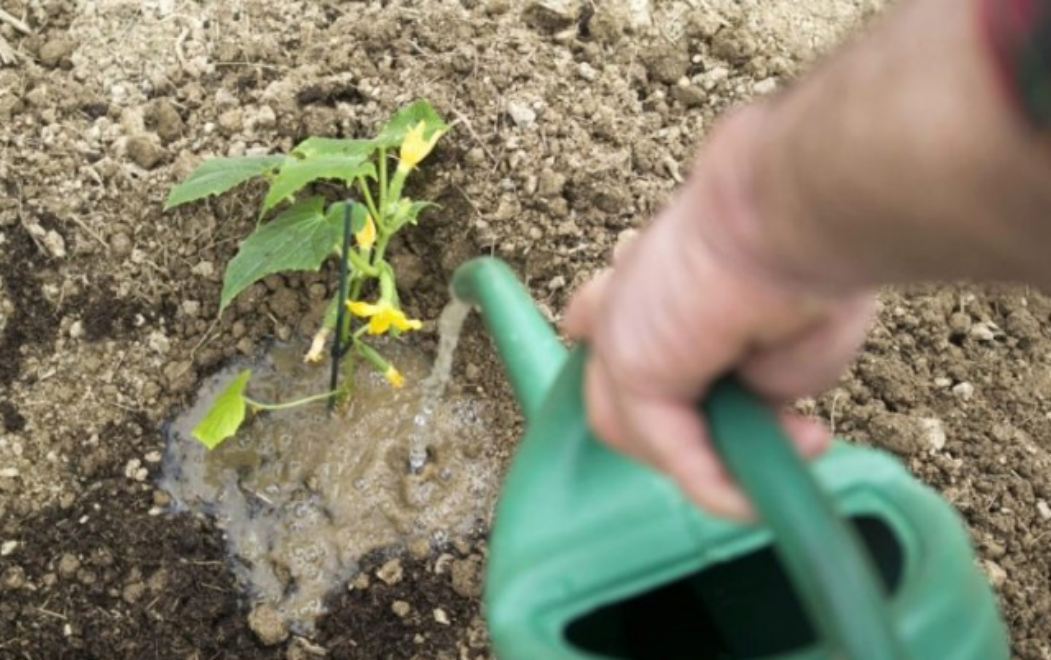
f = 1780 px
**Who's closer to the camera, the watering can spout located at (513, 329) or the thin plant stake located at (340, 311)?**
the watering can spout

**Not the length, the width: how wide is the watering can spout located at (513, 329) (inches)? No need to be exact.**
~1 inch

